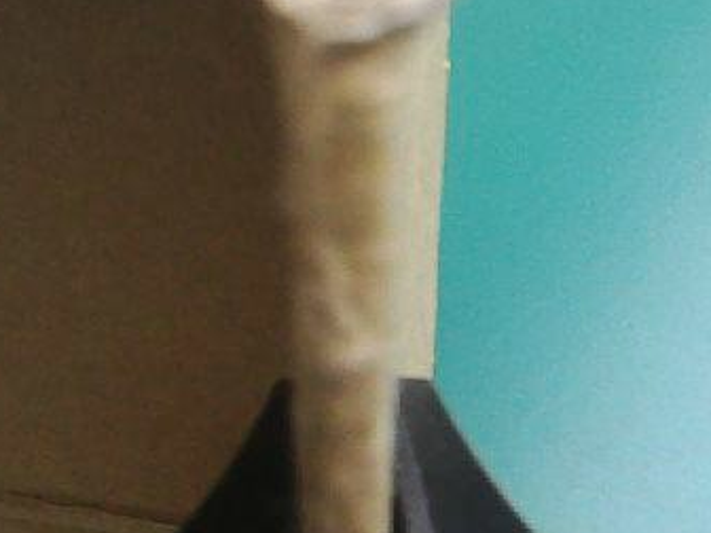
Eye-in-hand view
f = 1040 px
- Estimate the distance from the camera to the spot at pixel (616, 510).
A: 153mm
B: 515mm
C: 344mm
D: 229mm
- D
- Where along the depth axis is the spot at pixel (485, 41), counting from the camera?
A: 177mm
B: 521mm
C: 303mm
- C
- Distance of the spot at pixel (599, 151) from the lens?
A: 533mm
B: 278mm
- B
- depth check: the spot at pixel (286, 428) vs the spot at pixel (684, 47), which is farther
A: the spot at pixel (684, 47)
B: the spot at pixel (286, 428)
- A
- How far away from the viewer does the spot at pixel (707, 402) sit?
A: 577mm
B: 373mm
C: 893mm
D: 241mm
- D
